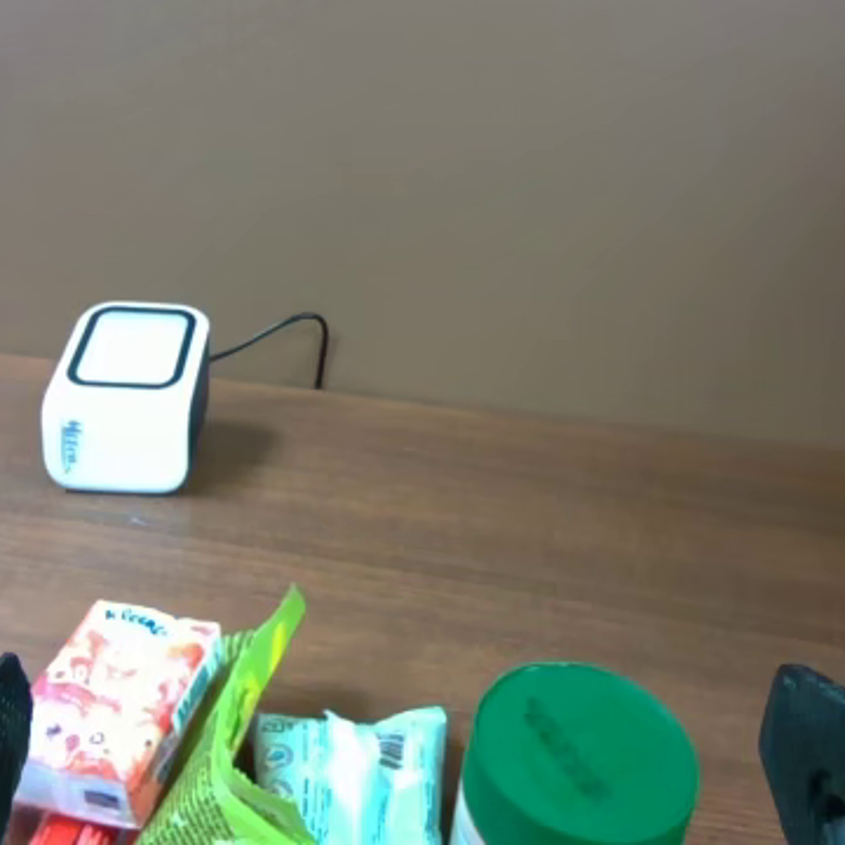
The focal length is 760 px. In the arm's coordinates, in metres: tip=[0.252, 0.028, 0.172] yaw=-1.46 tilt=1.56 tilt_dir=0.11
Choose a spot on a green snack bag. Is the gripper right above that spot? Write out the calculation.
Green snack bag: pixel (219, 808)
Spot straight below the gripper: below the picture
Gap right in the picture ≈ -0.042 m
Gap up in the picture ≈ 0.078 m
Picture right, in the arm's axes = (cos(yaw), sin(yaw)) = (cos(-1.46), sin(-1.46)) = (0.111, -0.994)
Picture up, in the arm's axes = (-sin(yaw), cos(yaw)) = (0.994, 0.111)
Move = gap right · picture right + gap up · picture up = -0.042 · (0.111, -0.994) + 0.078 · (0.994, 0.111) = (0.073, 0.050) m
New position = tip + move = (0.252, 0.028) + (0.073, 0.050) = (0.325, 0.078) m
Distance to move = √(0.073² + 0.050²) = 0.088 m
Lined up (within 0.02 m)? 0.088 ≥ 0.02, so no
